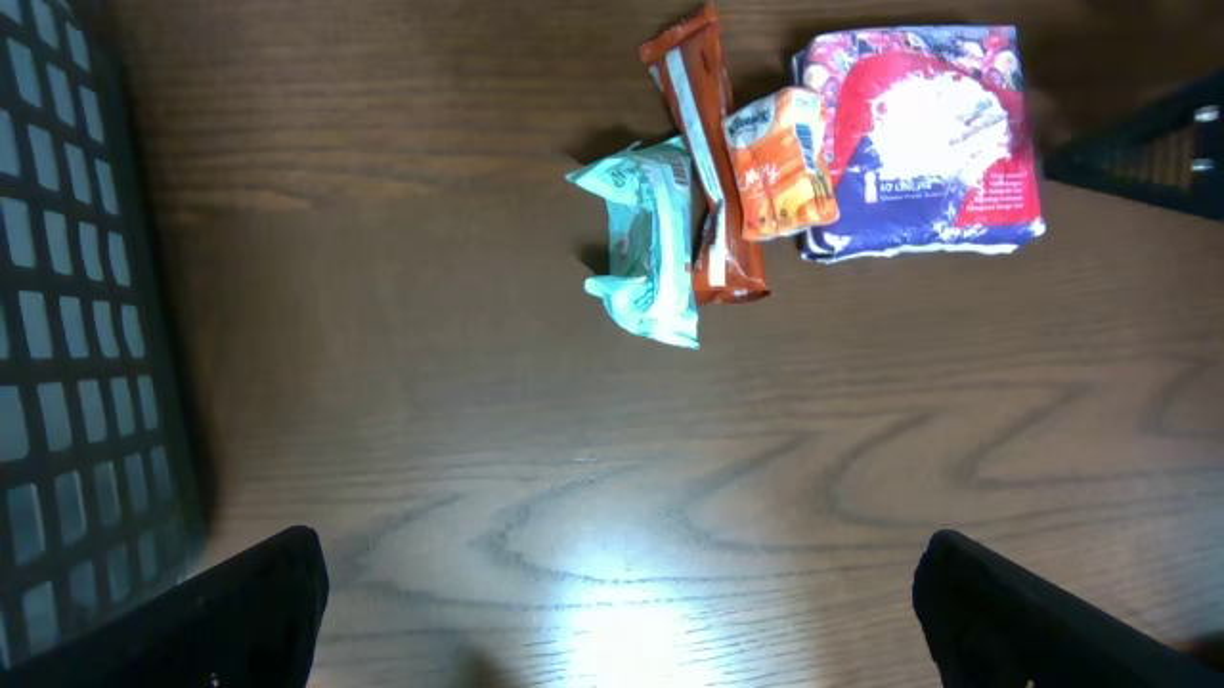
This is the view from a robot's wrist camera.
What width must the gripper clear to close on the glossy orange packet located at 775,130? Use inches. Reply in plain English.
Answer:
roughly 1.8 inches
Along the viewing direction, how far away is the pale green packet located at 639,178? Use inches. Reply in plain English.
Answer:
Approximately 13.1 inches.
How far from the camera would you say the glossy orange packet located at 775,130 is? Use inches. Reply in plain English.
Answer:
Roughly 12.7 inches from the viewpoint.
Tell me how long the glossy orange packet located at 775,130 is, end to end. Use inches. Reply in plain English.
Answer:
It's 2.8 inches long.
